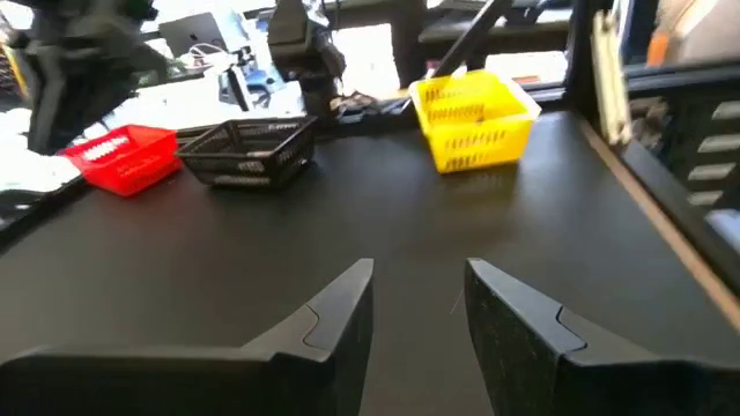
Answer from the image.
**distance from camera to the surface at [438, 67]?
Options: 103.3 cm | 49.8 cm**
49.8 cm

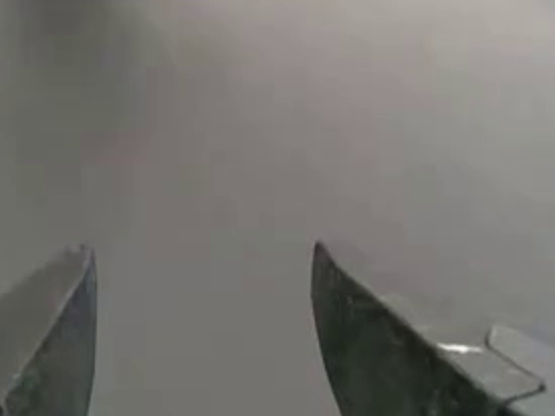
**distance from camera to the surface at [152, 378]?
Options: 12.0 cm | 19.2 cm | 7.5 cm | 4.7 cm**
19.2 cm

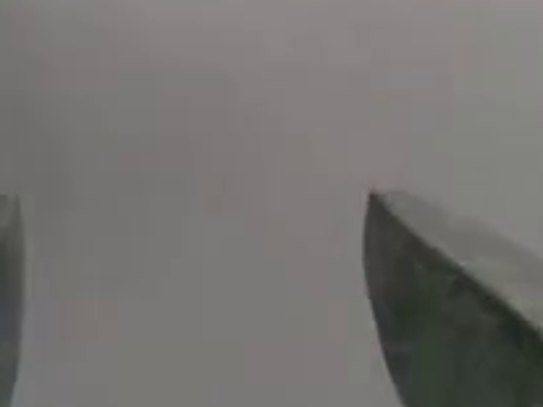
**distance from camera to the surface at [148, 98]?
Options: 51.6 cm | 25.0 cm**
25.0 cm

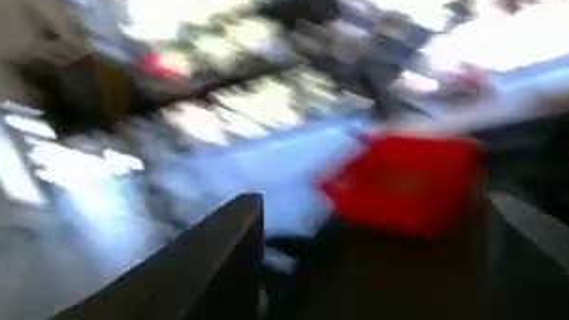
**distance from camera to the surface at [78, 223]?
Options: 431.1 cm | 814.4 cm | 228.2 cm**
431.1 cm

